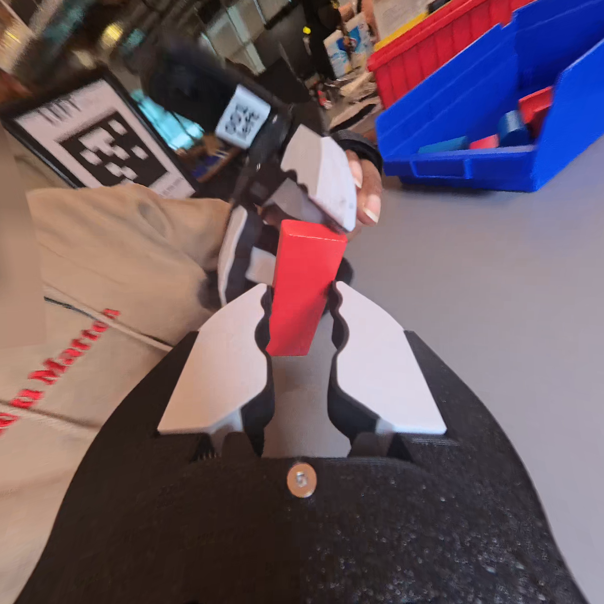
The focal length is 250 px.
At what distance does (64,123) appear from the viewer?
0.49 m

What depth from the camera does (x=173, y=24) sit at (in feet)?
12.07

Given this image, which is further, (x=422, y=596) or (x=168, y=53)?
(x=168, y=53)

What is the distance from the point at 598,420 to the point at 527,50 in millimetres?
544

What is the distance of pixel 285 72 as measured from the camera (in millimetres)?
1124

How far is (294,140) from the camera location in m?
0.16

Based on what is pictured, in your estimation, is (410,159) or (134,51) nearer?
(410,159)

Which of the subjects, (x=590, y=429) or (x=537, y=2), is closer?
(x=590, y=429)

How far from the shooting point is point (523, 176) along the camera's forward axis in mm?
242

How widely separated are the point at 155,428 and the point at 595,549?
0.610 feet

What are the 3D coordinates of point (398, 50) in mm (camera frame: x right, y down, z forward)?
(209, -547, 550)

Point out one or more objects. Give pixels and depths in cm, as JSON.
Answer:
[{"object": "grey table", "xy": [474, 294], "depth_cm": 21.7}, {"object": "red block", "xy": [302, 294], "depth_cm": 13.1}, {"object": "blue bin", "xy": [457, 163], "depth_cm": 28.4}]

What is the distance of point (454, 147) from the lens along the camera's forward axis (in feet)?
1.14

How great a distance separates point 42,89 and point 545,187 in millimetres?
794

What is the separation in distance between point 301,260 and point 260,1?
21.577ft

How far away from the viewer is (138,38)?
12.334 feet

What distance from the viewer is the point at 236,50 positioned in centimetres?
459.7

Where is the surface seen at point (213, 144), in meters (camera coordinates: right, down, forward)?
(-1.240, -2.201, 3.549)
